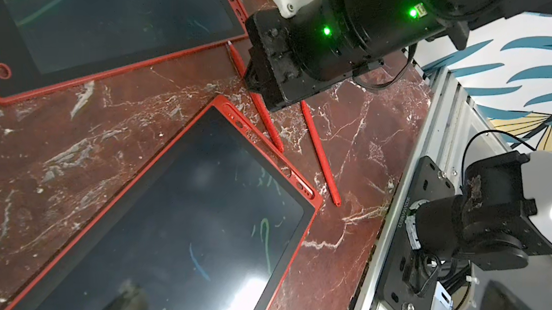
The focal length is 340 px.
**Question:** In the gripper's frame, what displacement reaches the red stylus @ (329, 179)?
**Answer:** Right by 1.8 cm, down by 14.2 cm and forward by 22.8 cm

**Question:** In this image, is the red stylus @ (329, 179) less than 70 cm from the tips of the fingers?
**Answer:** Yes

